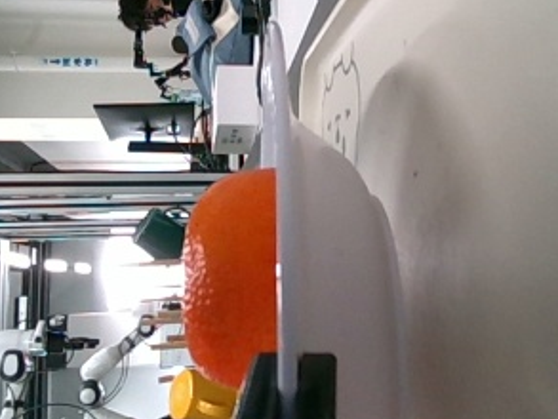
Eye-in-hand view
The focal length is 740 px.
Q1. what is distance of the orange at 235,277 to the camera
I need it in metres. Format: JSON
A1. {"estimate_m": 0.192}

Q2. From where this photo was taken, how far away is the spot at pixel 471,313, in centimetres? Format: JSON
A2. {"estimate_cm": 19.6}

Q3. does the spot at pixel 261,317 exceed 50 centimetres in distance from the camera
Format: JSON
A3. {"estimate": false}

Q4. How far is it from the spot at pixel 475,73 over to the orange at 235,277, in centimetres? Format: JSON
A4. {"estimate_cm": 8.2}

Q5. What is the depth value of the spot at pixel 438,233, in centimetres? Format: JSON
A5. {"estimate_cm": 22.2}

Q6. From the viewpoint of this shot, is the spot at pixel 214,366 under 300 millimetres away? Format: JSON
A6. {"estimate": true}

